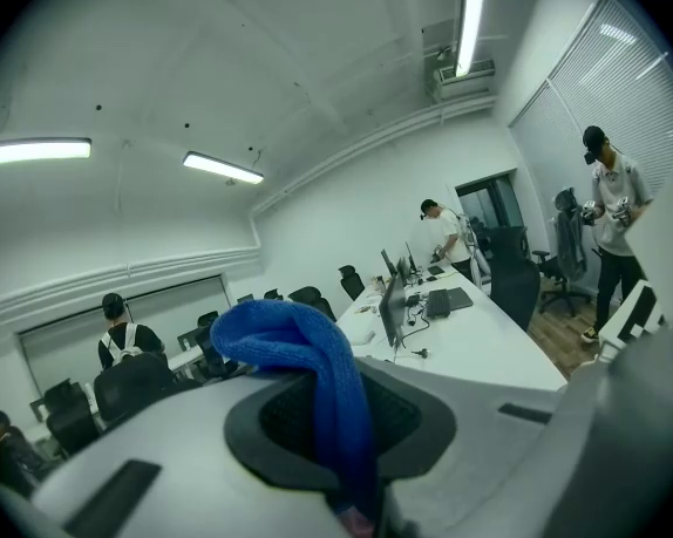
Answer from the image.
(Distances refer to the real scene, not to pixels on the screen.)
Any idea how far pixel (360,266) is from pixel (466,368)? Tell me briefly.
Approximately 2.63 m.

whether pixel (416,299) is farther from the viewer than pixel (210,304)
no

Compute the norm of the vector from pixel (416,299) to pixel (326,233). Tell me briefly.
Somewhere around 2.24 m.

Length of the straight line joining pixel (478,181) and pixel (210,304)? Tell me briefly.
About 5.25 m, straight-line.

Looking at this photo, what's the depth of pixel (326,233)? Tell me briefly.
About 3.27 m.

